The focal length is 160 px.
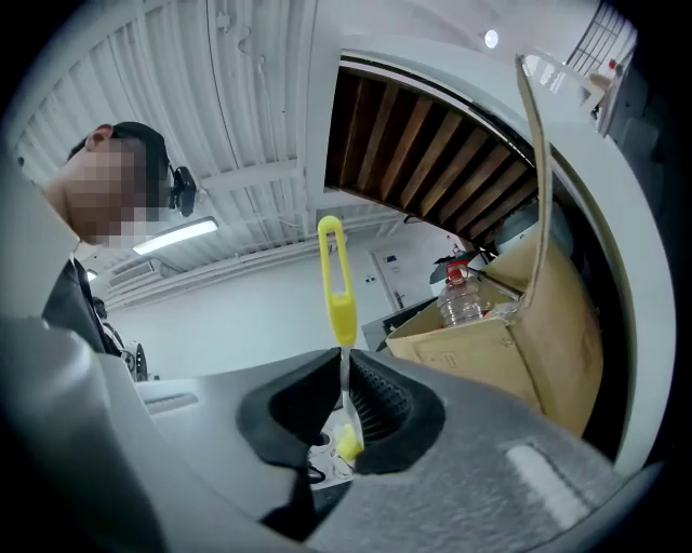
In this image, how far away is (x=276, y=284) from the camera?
2.568 m

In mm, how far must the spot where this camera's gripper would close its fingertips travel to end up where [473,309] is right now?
667

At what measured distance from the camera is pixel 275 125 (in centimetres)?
107.9

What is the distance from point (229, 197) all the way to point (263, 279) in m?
1.414

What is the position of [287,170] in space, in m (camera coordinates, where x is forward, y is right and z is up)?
(1.418, -0.597, 1.012)

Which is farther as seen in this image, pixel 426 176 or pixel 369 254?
pixel 369 254

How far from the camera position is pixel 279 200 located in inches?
75.33

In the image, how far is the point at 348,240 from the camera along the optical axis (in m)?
3.111

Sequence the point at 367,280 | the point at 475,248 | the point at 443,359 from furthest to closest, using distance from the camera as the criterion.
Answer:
the point at 367,280 > the point at 475,248 > the point at 443,359

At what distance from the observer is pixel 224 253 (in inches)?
93.30

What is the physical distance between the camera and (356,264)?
296.4 cm

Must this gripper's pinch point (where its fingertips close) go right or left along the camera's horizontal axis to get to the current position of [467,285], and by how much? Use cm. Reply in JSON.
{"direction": "right", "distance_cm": 50.4}

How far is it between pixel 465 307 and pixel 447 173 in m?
1.488

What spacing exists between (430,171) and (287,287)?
2516 mm

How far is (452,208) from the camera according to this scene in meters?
1.656

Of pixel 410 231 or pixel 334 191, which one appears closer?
pixel 334 191

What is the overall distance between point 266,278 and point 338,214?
158.4 centimetres

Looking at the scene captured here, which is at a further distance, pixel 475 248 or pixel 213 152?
pixel 475 248

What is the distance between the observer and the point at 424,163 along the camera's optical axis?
52.52 inches

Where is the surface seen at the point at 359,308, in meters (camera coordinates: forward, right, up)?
(2.678, 0.206, -0.612)

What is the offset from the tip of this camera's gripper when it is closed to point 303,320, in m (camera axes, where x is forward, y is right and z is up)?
(2.340, -0.678, -0.706)

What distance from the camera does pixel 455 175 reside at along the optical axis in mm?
1280

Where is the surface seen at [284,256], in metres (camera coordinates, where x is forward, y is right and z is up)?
(2.583, -1.024, 0.252)

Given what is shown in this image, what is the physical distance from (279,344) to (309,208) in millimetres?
1985

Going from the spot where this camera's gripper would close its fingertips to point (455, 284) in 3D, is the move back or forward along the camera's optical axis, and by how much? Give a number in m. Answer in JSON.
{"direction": "forward", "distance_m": 0.543}

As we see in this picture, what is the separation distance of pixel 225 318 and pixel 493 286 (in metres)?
3.097

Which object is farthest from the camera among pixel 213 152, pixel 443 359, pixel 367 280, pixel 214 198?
pixel 367 280
